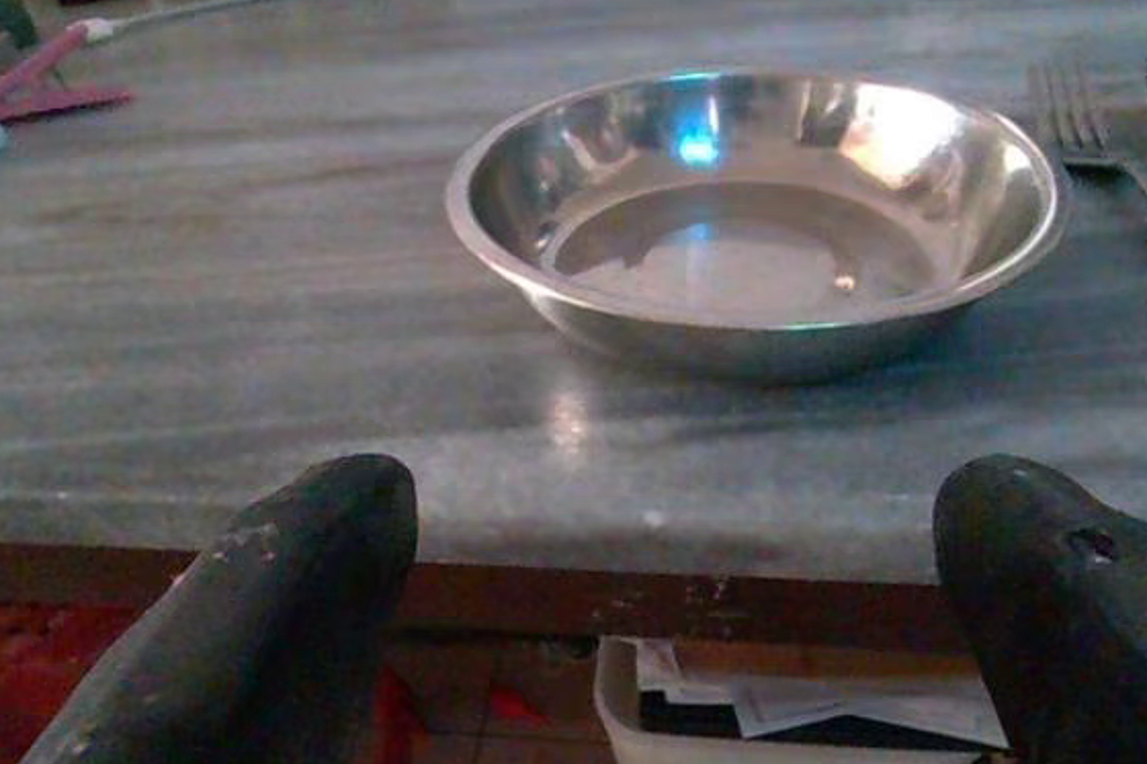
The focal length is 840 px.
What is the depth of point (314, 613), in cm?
7.2
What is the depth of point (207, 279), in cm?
23.9
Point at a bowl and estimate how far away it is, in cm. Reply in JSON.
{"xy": [756, 209], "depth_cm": 23.8}
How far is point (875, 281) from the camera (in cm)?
21.1
